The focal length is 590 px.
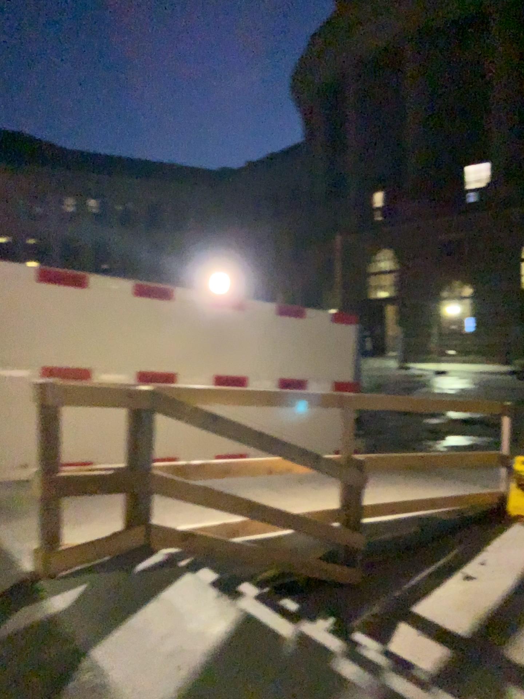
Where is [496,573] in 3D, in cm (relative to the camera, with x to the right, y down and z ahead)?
(193, 189, 480)

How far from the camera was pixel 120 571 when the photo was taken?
128 inches

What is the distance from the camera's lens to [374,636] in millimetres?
3896

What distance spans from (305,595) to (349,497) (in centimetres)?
87

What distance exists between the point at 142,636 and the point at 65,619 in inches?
17.5

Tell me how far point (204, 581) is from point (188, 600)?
0.92 ft

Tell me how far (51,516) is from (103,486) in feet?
1.10

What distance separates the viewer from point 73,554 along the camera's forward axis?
3.47m

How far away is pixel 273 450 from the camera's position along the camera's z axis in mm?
4262

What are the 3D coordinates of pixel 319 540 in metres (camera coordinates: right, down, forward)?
(0.47, 1.59, 4.69)

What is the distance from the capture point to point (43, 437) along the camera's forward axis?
324cm

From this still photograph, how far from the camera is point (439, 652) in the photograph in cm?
374

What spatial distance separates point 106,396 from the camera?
138 inches

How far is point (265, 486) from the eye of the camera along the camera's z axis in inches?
176

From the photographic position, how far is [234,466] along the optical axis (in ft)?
14.1

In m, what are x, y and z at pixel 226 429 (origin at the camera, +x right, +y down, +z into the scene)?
(-0.23, 0.59, 3.98)
